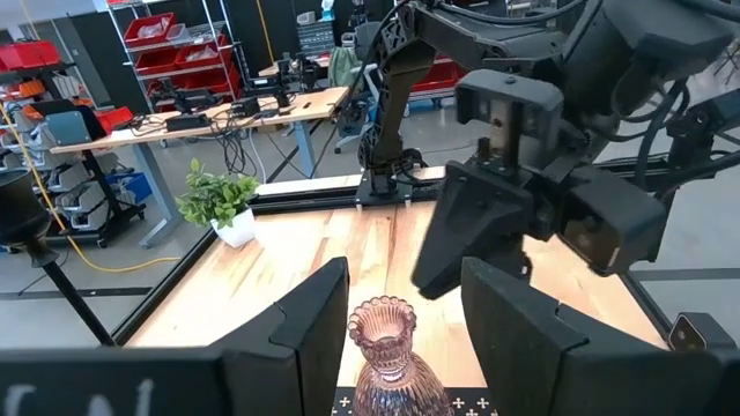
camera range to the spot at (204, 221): 71 cm.
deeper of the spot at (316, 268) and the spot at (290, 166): The spot at (290, 166).
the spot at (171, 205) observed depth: 297 cm.
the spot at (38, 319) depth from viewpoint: 209 cm.
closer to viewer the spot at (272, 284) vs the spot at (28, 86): The spot at (272, 284).
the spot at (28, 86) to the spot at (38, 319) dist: 143 cm.
